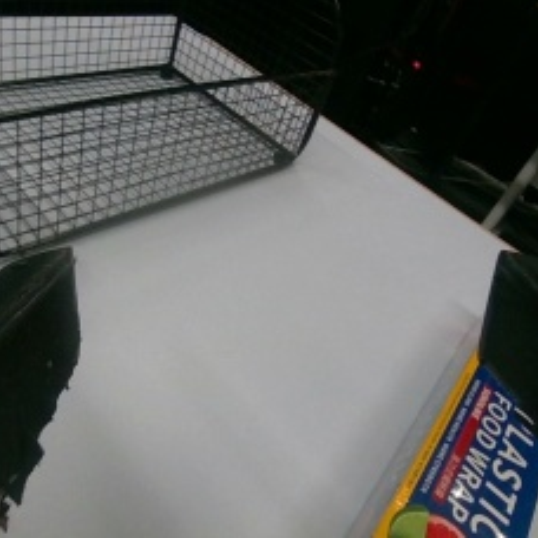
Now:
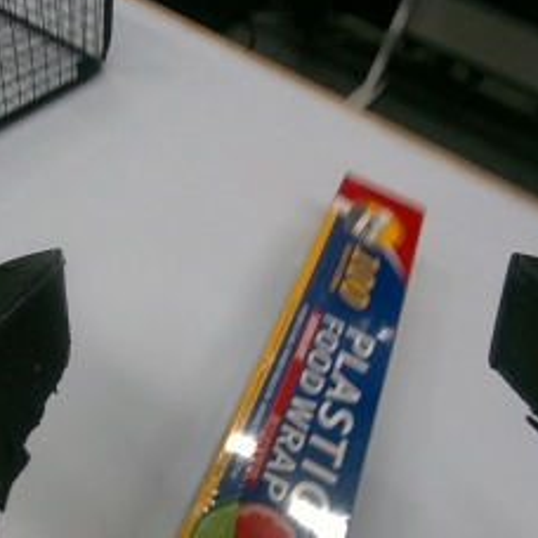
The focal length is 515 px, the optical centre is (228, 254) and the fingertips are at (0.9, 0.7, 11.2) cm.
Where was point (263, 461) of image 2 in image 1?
[447, 487]
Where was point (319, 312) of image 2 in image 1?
[490, 388]
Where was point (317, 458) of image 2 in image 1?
[492, 501]
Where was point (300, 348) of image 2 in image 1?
[475, 410]
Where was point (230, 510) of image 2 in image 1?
[421, 515]
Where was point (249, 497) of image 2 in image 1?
[437, 511]
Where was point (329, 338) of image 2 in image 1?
[499, 410]
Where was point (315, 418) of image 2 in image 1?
[489, 469]
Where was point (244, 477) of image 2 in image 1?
[432, 494]
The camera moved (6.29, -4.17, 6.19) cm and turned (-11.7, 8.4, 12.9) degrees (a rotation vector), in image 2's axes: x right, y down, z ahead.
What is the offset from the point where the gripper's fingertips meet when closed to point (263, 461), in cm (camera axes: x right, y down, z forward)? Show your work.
Same point in image 1: (447, 487)
Lens distortion: small
Corrected for the turn = (447, 487) rotated by (11.7, -8.4, -12.9) degrees = (383, 322)
Disparity in y = 322 - 461 = -139 px
Pixels from centre = 322 - 254 = 68 px
Depth = (focal length · move down - pixels from centre · move ahead) / disparity = (515 · (-4.17) - 68 · 6.19) / (-139) = (-2147.55 - 420.92) / (-139) = -2568.47 / (-139) = 18.5 cm
Right of the camera = (x - centre x) · depth / focal length = (263 - 228) · 18.5 / 515 = 1.3 cm
Down from the camera = (y - centre y) · depth / focal length = (461 - 254) · 18.5 / 515 = 7.4 cm
From the fingertips = (right, down, depth) - fingertips = (1.3, 7.4, 18.5) - (0.9, 0.7, 11.2) = (0.4, 6.7, 7.3) cm
If I closed now, would that point be between the fingertips? no
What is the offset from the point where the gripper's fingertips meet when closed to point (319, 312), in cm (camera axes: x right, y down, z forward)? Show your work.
Same point in image 1: (490, 388)
Lens distortion: small
Corrected for the turn = (490, 388) rotated by (11.7, -8.4, -12.9) degrees = (407, 228)
Disparity in x = 407 - 319 = 88 px
Pixels from centre = 407 - 228 = 179 px
Depth = (focal length · move right - pixels from centre · move ahead) / disparity = (515 · 6.29 - 179 · 6.19) / 88 = (3239.35 - 1108.01) / 88 = 2131.34 / 88 = 24.2 cm
Right of the camera = (x - centre x) · depth / focal length = (319 - 228) · 24.2 / 515 = 4.3 cm
Down from the camera = (y - centre y) · depth / focal length = (312 - 254) · 24.2 / 515 = 2.7 cm
From the fingertips = (right, down, depth) - fingertips = (4.3, 2.7, 24.2) - (0.9, 0.7, 11.2) = (3.4, 2.0, 13.0) cm
If I closed now, would that point be between the fingertips? no
